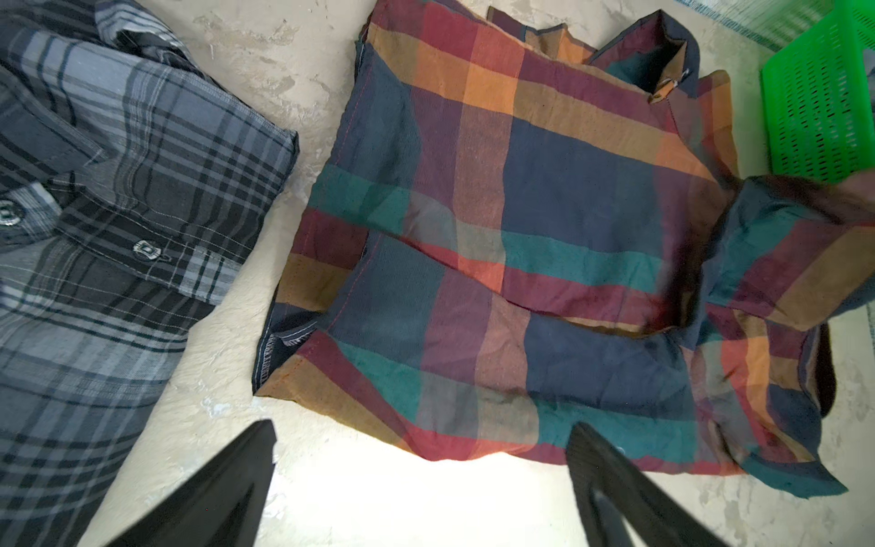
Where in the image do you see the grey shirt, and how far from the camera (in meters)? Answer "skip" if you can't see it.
[119, 189], 0.17 m
